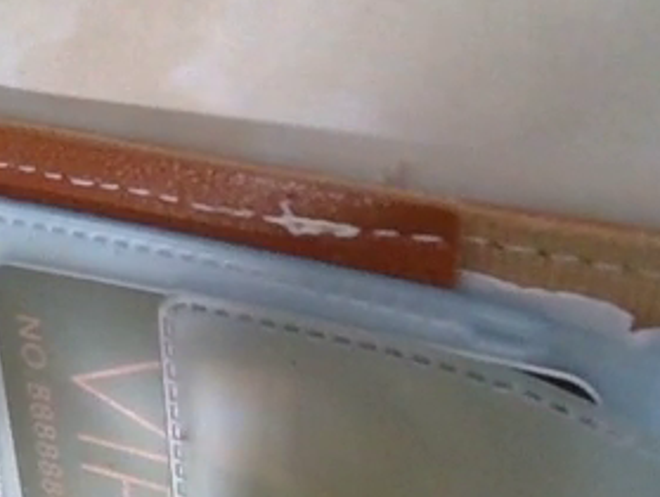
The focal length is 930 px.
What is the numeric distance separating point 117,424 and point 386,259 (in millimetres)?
32

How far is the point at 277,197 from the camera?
0.07 m

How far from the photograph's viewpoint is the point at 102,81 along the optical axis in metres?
0.08

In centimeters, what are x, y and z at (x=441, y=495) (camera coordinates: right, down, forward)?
(0.9, 2.0, 7.6)

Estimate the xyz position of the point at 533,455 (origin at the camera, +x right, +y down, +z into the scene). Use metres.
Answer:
(0.015, 0.016, 0.072)

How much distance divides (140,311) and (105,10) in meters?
0.03

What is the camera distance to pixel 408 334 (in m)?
0.07

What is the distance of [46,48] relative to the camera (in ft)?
0.26

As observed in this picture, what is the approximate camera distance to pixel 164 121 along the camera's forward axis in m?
0.08

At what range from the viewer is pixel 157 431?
8.4 cm

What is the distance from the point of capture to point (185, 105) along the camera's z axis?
77mm

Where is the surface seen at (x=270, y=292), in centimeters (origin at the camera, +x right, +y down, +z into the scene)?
(-0.5, 0.4, 7.5)

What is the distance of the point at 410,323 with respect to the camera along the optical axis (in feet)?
0.23

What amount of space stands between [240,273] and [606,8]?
32 mm

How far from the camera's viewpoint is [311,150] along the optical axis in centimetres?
7.5

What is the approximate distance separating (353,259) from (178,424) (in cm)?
2.4

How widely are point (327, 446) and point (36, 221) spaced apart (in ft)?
0.10
